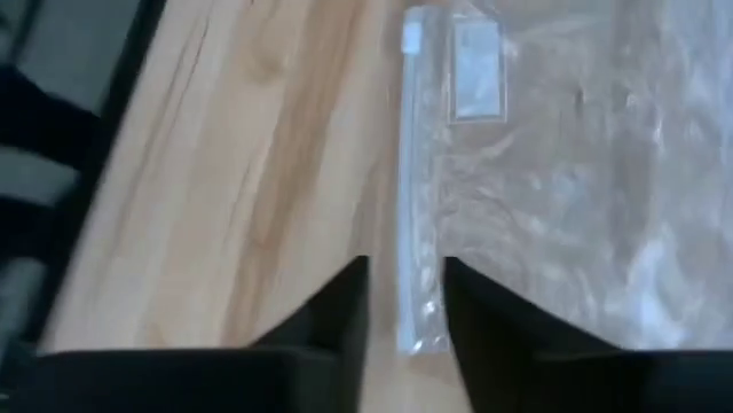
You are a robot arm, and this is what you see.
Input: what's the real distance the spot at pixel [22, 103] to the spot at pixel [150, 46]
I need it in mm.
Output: I get 91 millimeters.
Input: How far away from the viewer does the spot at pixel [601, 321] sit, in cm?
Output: Somewhere near 14.6 centimeters.
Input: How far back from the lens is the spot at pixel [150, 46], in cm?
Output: The spot at pixel [150, 46] sits about 22.0 centimeters away.
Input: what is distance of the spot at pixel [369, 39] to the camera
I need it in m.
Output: 0.193 meters from the camera.
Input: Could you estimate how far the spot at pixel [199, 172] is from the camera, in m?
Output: It's roughly 0.195 meters from the lens.
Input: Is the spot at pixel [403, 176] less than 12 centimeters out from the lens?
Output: No
